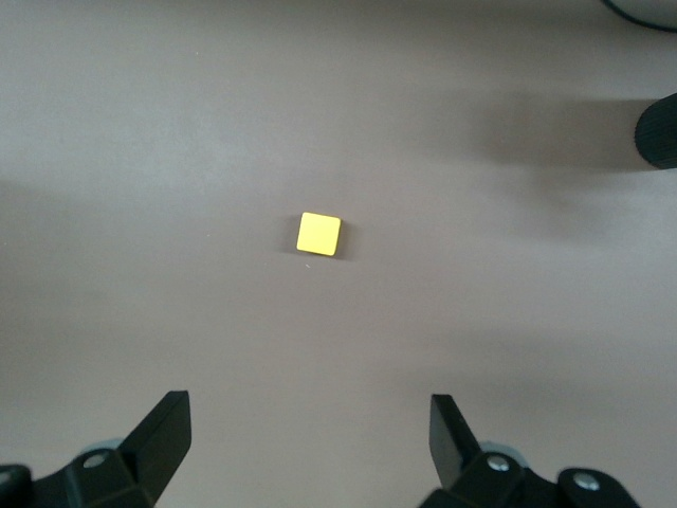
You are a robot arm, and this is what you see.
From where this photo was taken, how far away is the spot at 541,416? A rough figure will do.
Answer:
Roughly 59 cm
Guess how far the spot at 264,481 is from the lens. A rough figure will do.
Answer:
Roughly 61 cm
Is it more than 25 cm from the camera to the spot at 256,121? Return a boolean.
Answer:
True
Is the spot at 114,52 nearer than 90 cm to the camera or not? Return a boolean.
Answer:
True
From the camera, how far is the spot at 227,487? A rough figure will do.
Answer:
Roughly 62 cm
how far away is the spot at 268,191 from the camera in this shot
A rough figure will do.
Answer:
Roughly 58 cm
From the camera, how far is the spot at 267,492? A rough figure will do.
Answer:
Roughly 62 cm
